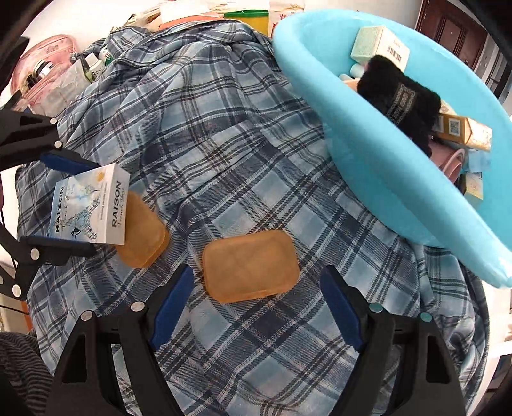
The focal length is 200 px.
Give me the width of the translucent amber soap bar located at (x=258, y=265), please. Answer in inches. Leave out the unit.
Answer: 1.6
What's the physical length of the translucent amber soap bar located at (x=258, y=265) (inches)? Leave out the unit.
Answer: 2.3
